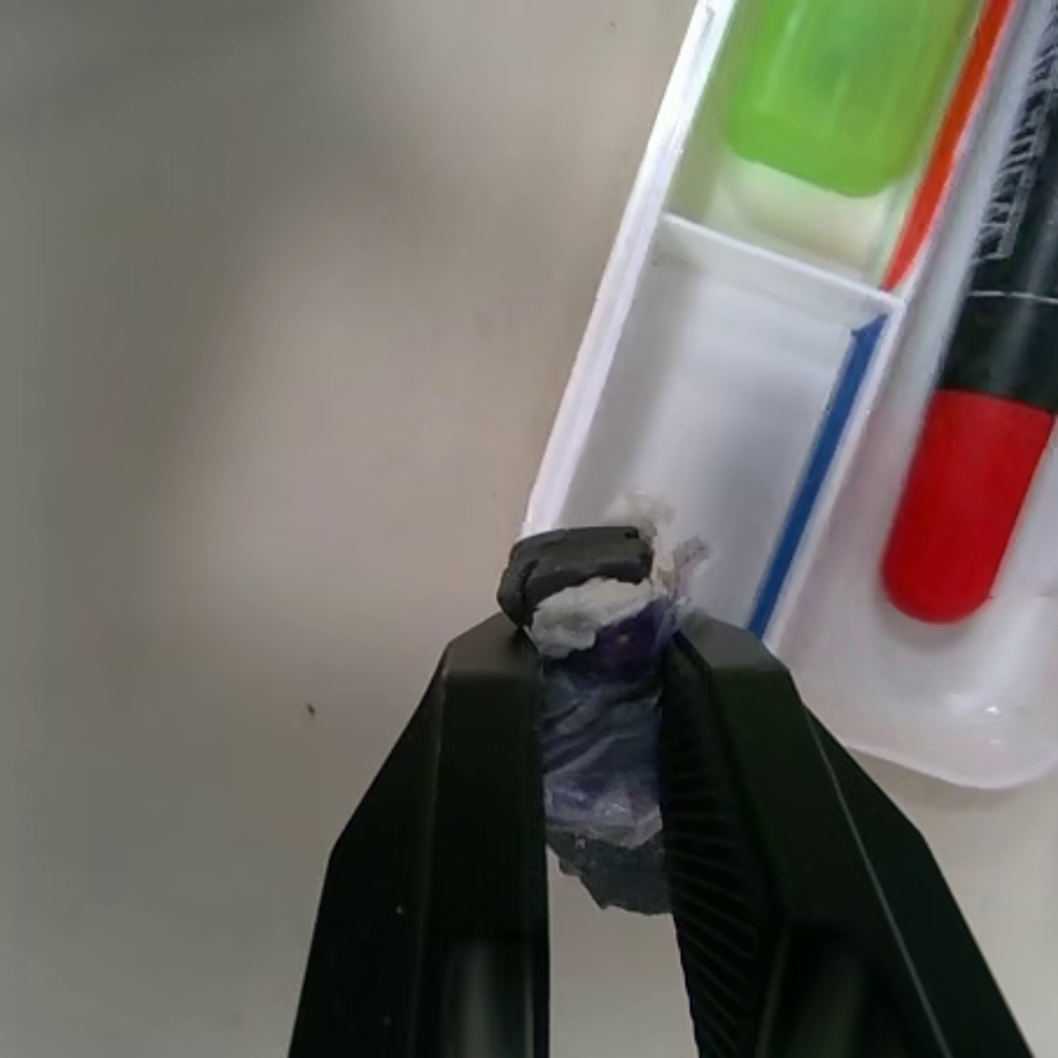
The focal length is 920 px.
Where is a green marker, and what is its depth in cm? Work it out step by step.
Pixel: (844, 80)
Endpoints: (753, 40), (939, 109)
Apparent size = sqrt((939 - 753)^2 + (109 - 40)^2) = 198 px
Real size ≈ 2.9 cm
Distance = focal length * real size / apparent size = 920 * 2.9 / 198 = 13.5 cm
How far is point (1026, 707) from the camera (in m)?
0.151
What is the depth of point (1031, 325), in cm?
13.1
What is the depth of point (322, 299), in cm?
15.1
